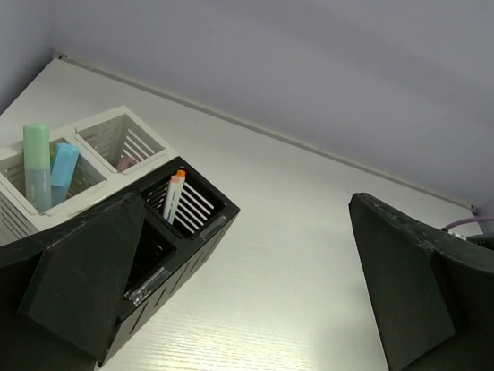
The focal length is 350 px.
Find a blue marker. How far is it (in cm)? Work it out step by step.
Position in the image: (66, 153)
Edge pixels: (51, 172), (71, 177)
Apparent span = sqrt((71 - 51)^2 + (177 - 172)^2) = 21 px
True span ≈ 2.1 cm
Distance = focal length * true span / apparent span = 350 * 2.1 / 21 = 35.0 cm
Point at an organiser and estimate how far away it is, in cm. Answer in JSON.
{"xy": [112, 135], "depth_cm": 46.7}
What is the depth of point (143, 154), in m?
0.47
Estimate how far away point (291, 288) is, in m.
0.54
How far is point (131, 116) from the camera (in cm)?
46.1
